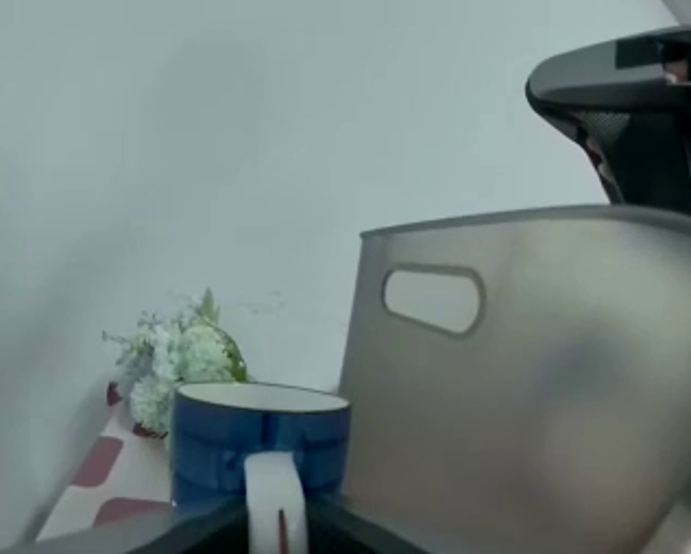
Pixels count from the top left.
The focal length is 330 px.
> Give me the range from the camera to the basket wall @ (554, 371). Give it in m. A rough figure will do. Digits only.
0.10
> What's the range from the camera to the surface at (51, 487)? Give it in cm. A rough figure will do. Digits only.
36
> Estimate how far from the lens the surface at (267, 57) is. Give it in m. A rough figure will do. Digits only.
0.49
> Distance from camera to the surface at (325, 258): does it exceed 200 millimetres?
Yes.
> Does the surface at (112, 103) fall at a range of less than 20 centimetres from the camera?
No.
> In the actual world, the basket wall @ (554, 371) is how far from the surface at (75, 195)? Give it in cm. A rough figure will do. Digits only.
58
